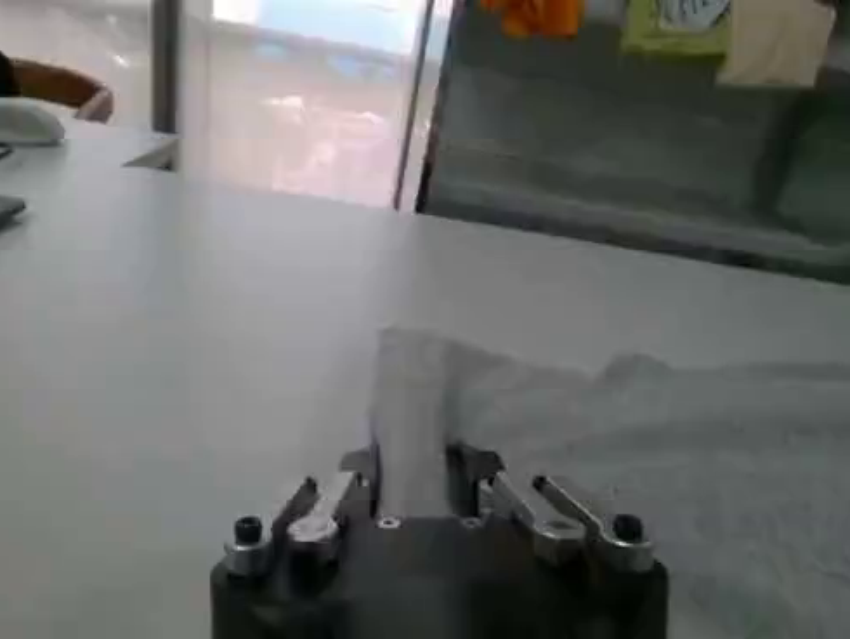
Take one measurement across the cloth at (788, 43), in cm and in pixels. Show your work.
Actual span ~ 18.1 cm
Endpoints: (731, 43), (828, 43)
Span in the image = 828 - 731 = 97 px
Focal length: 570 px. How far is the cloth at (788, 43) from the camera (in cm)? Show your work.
Distance from the camera = focal length * actual span / span in the image = 570 * 18.1 / 97 = 106.4 cm
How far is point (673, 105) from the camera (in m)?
1.412
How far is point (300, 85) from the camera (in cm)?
160.4
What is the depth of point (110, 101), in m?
1.368
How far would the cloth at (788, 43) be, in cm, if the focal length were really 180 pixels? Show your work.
Distance from the camera = focal length * actual span / span in the image = 180 * 18.1 / 97 = 33.6 cm
